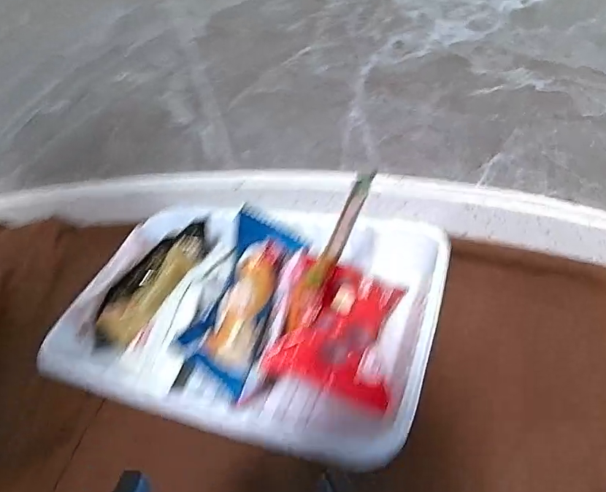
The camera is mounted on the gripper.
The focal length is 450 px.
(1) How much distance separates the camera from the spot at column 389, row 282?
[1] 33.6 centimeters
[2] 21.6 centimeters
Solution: [1]
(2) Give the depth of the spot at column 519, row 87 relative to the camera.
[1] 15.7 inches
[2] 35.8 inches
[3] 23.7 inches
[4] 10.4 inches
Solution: [4]
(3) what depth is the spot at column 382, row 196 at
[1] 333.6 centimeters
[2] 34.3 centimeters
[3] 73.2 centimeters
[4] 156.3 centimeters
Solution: [2]
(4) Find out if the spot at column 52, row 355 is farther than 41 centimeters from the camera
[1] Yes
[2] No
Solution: [2]
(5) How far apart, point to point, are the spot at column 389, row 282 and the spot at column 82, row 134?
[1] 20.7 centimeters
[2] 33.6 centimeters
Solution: [2]
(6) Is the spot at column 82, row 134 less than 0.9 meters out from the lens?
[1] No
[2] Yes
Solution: [2]
